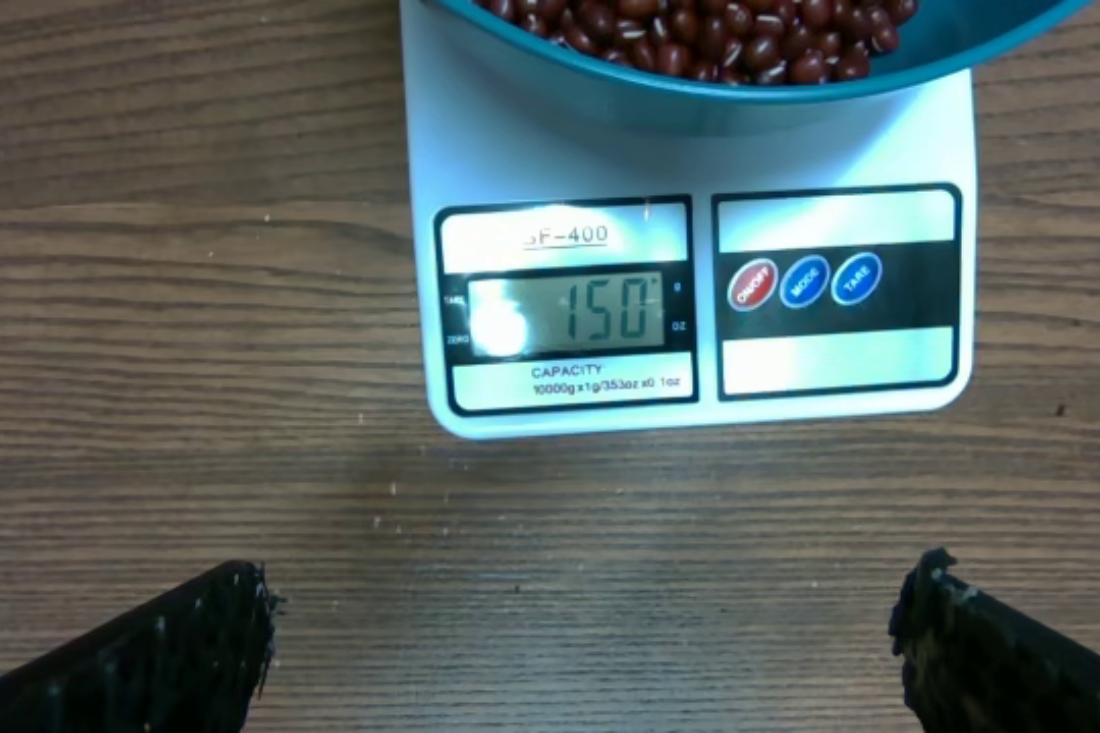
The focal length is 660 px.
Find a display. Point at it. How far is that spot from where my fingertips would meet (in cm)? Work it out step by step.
Where the fingertips would meet: at (586, 602), depth ≈ 9.5 cm
Display: at (587, 312), depth ≈ 17.9 cm
Ahead = object depth − fingertip depth = 17.9 − 9.5 = 8.4 cm
Right of the fingertips ≈ -0.1 cm
Down from the fingertips ≈ -4.9 cm
Straight-line distance = √(ahead² + right² + down²) = √(8.4² + (-0.1)² + (-4.9)²) = 9.7 cm
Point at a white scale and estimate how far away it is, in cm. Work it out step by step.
Pixel: (679, 282)
Edge pixels: (413, 221), (977, 193)
Size in pixels = √((977 − 413)² + (221 − 193)²) = 565 px
Actual size ≈ 15.2 cm
Depth = focal length × actual size ÷ size in pixels = 660 × 15.2 ÷ 565 = 17.8 cm
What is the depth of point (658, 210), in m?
0.176
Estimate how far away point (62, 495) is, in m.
0.191
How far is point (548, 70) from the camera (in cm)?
10.9
